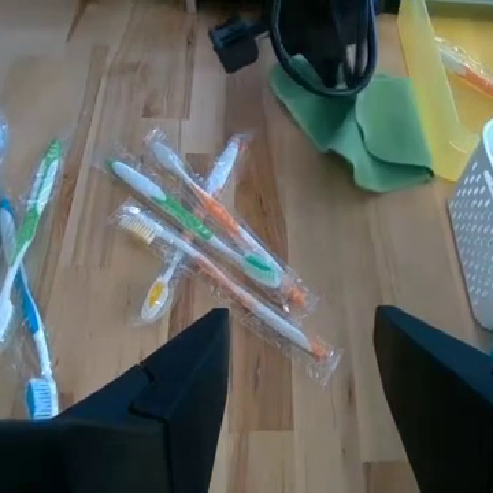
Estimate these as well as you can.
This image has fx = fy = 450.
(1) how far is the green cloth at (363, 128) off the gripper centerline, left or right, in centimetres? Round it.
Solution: Measured sideways from the fingers, the position of the green cloth at (363, 128) is 8cm to the right.
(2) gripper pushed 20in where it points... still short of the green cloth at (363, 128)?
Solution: no
